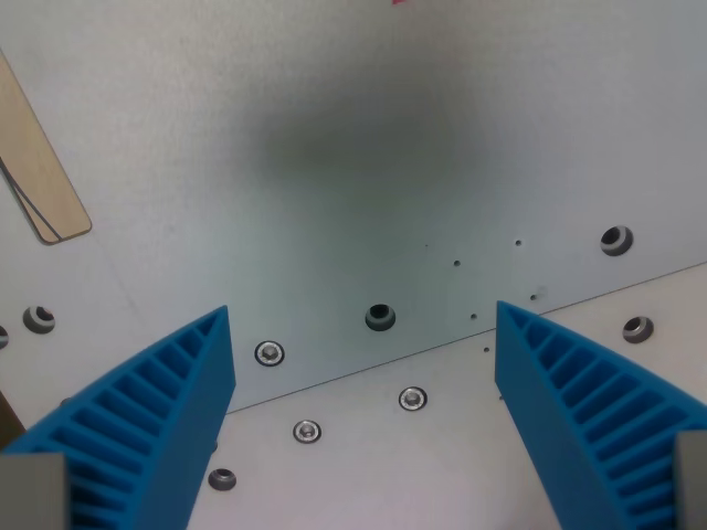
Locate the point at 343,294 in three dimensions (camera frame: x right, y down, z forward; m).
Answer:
(-0.007, 0.008, 0.396)

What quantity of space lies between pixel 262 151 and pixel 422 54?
9.6cm

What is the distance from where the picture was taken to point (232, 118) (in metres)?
0.349

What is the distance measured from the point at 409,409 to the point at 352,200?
0.146m

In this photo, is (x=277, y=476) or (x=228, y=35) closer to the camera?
(x=228, y=35)

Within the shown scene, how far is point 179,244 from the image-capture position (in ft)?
1.240

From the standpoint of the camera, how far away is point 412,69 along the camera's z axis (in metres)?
0.342

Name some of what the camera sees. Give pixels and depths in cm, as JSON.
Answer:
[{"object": "flat pale grey metal tabletop", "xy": [354, 133], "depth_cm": 35.5}, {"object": "thin wooden strip", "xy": [39, 166], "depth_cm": 35.6}]

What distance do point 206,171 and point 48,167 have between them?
82mm

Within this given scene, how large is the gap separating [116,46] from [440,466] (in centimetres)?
32.1

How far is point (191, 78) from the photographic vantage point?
340 millimetres

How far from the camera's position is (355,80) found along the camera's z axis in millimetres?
343

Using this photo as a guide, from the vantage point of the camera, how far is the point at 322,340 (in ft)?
1.340

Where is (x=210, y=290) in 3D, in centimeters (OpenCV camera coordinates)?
(-8.4, 0.6, 39.1)

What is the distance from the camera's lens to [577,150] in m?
0.364

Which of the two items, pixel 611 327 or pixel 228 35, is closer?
pixel 228 35

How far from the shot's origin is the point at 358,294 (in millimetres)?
396
